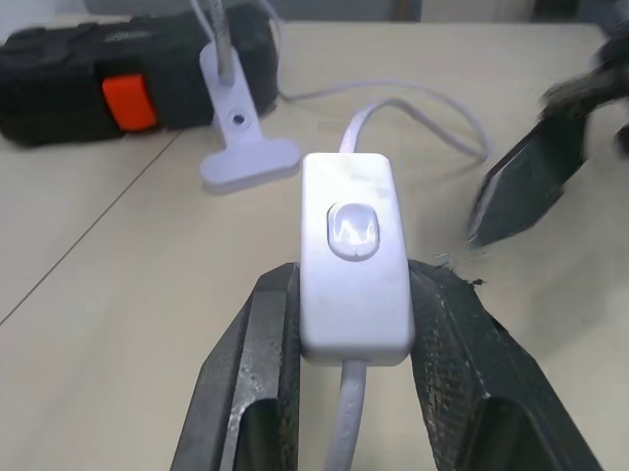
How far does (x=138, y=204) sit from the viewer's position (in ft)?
0.94

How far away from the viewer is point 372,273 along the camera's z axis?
0.08 m

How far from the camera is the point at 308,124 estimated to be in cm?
34.7

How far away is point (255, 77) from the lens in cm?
33.7

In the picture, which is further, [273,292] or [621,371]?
[621,371]

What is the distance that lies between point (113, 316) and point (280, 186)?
0.447 ft

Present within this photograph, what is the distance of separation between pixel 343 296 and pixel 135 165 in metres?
0.29

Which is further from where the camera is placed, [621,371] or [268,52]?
[268,52]

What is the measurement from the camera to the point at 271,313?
7.6 cm

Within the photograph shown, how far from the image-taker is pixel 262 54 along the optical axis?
0.33 metres

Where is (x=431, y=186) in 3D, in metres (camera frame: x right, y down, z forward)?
(0.079, -0.033, 0.274)

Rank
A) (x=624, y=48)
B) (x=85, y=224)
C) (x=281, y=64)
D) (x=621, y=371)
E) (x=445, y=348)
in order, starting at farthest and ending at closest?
(x=281, y=64)
(x=85, y=224)
(x=621, y=371)
(x=624, y=48)
(x=445, y=348)

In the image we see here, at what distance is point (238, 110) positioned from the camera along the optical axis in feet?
0.98

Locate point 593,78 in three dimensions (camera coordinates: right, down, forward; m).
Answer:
(0.108, -0.061, 0.155)

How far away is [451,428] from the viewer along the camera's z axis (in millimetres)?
66

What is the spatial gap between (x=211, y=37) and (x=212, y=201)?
134 mm

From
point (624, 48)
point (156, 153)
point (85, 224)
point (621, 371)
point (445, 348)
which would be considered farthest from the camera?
point (156, 153)

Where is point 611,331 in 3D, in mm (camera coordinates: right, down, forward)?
(141, 46, 189)

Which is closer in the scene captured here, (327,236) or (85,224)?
(327,236)

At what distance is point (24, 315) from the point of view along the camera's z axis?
0.22m

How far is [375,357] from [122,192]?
27.2 cm

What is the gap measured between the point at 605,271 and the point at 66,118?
1.297ft

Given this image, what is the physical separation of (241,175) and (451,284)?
22.3cm
